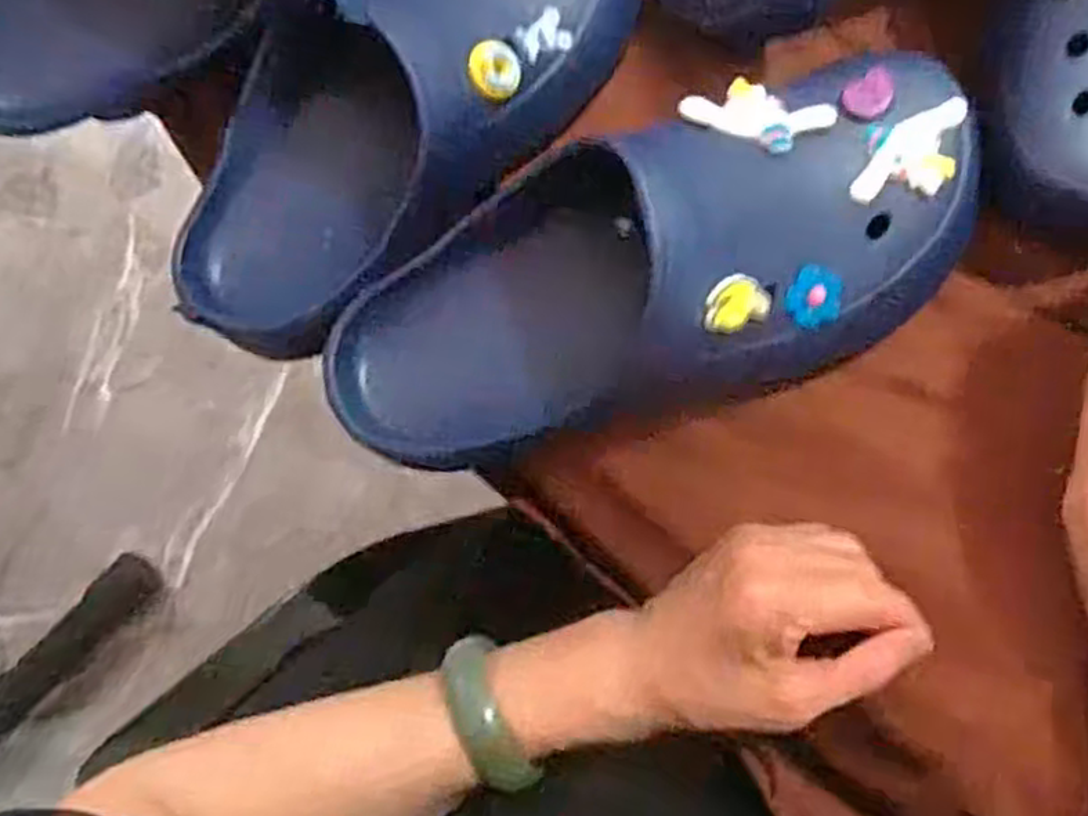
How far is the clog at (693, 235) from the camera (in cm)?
38.9
